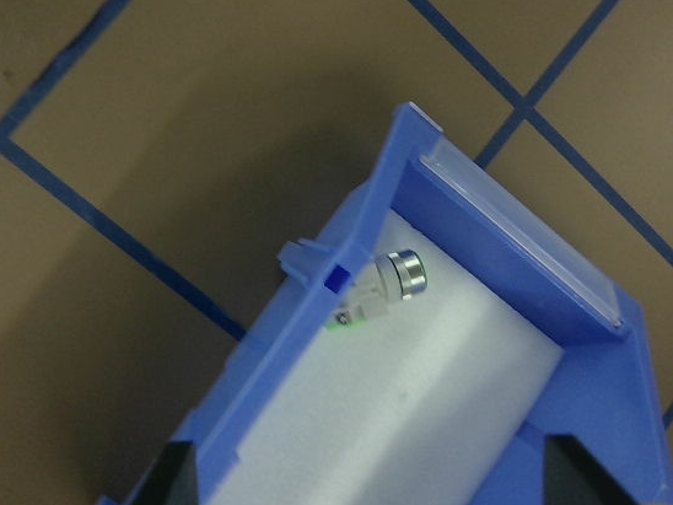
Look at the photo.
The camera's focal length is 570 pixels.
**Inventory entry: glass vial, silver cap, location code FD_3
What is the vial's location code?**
The vial's location code is FD_3.

**Which of pixel (662, 54) or the blue bin at (598, 430) is the shorter distance from the camera? Format: JSON**
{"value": "blue bin at (598, 430)"}

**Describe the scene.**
A blue plastic bin with a white bottom sits on a tan surface crossed by dark blue lines. A small clear vial with a silver cap lies inside, partly hidden by the bin's side. Two dark gripper fingertips show at the bottom edge of the photo.

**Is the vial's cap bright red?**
No, the vial's cap is silver.

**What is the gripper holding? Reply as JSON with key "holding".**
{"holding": null}

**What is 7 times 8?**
56

